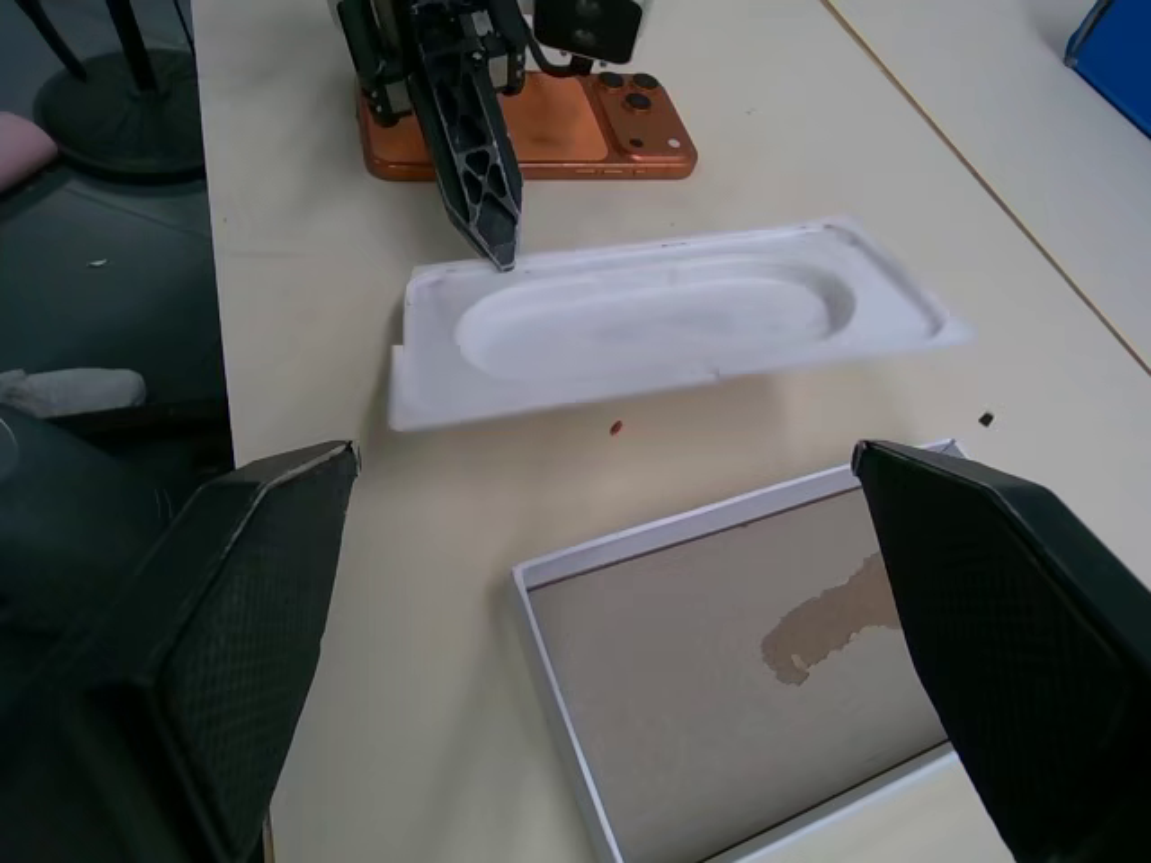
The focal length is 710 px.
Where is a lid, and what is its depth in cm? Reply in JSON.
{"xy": [594, 324], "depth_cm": 25.2}
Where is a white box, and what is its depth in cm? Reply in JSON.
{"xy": [614, 549], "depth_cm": 21.9}
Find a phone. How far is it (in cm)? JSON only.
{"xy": [605, 126], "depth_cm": 33.1}
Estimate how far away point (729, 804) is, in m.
0.189
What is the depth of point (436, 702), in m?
0.196
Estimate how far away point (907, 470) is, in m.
0.088
